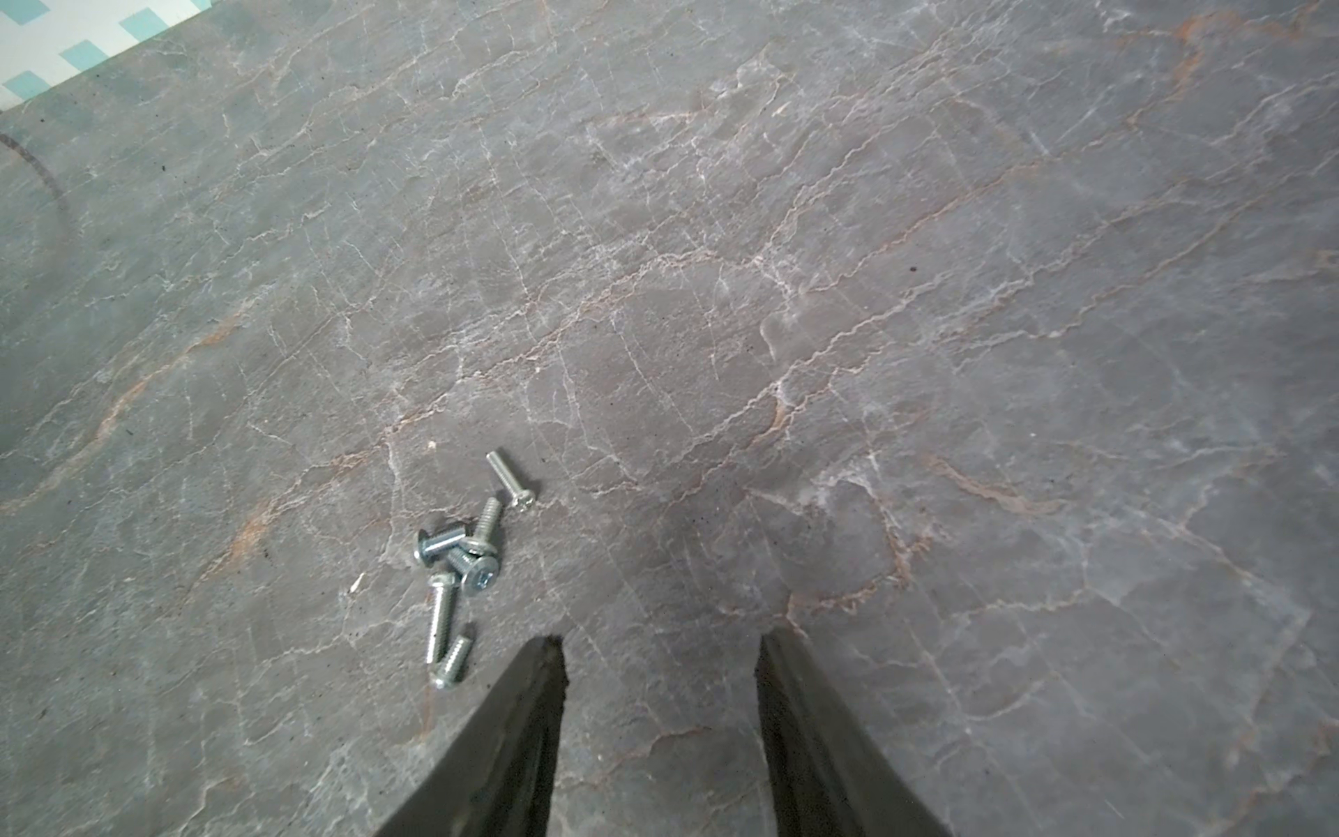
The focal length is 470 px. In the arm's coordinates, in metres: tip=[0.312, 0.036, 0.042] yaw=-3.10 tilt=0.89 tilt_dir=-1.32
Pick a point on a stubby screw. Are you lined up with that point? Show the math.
Stubby screw: at (448, 672)
Where the gripper would land if it went straight down: (691, 660)
Offset right in the picture ≈ -0.070 m
Offset up in the picture ≈ -0.005 m
Picture right, in the arm's axes = (cos(yaw), sin(yaw)) = (cos(-3.10), sin(-3.10)) = (-0.999, -0.042)
Picture up, in the arm's axes = (-sin(yaw), cos(yaw)) = (0.042, -0.999)
Move = offset right × picture right + offset up × picture up = -0.070 × (-0.999, -0.042) + (-0.005) × (0.042, -0.999) = (0.070, 0.008) m
Target = tip + move = (0.312, 0.036) + (0.070, 0.008) = (0.382, 0.044) m
Length of the move = √(0.070² + 0.008²) = 0.070 m
Lined up (within 0.02 m)? 0.070 ≥ 0.02, so no
